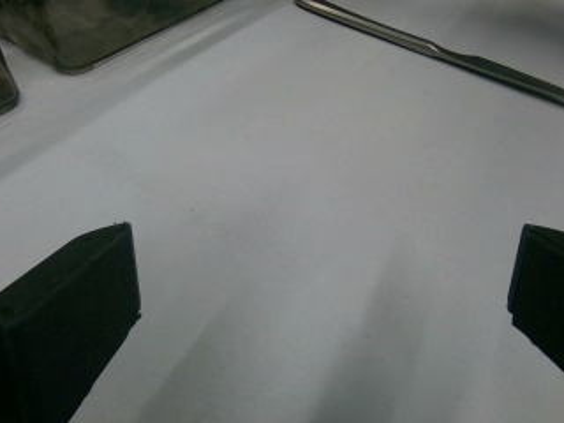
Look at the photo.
Query: For the surface at (155, 332) and the surface at (92, 279), whose distance to the camera is larger? Use a full sentence.
Result: Of the pair the surface at (155, 332) and the surface at (92, 279), the one farther out is the surface at (155, 332).
Query: For the surface at (27, 117) and the surface at (404, 108), whose distance to the camera is larger? Use a full sentence.
Result: Of the pair the surface at (27, 117) and the surface at (404, 108), the one farther out is the surface at (404, 108).
Query: For the surface at (16, 184) and the surface at (270, 333), whose distance to the camera is larger? Use a full sentence.
Result: Of the pair the surface at (16, 184) and the surface at (270, 333), the one farther out is the surface at (16, 184).
Query: Could you estimate how far the surface at (81, 150) is from the camera? Give it in centimetres. Use a full sentence.
Result: The surface at (81, 150) has a depth from the camera of 16.5 cm.
Query: How far is the surface at (270, 333) to the surface at (404, 108)? Give it in centimetres. Use a full sentence.
Result: The estimated distance from the surface at (404, 108) to the surface at (270, 333) is 15.5 cm.
